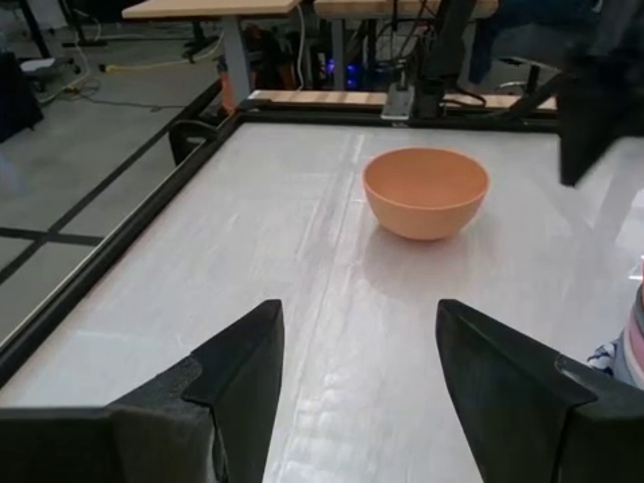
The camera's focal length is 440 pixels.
Query: What's the camera depth reading for the point at [290, 39] in meters?
Result: Estimated at 2.38 m.
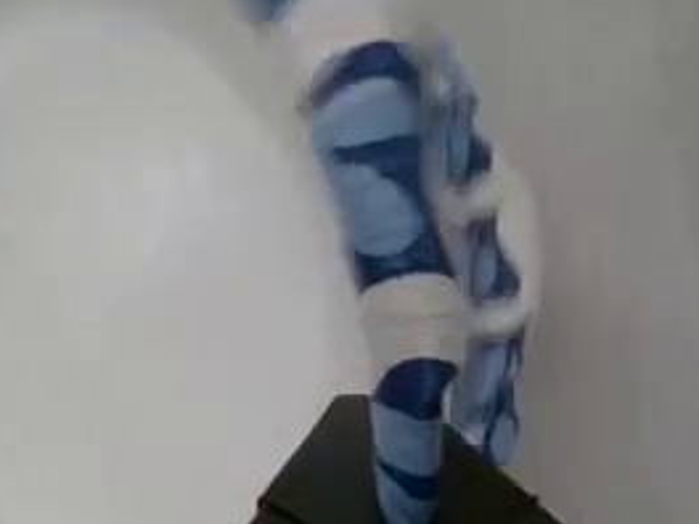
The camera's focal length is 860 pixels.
Query: What's the camera depth reading for the point at [133, 281] in meters?
Result: Estimated at 0.16 m.
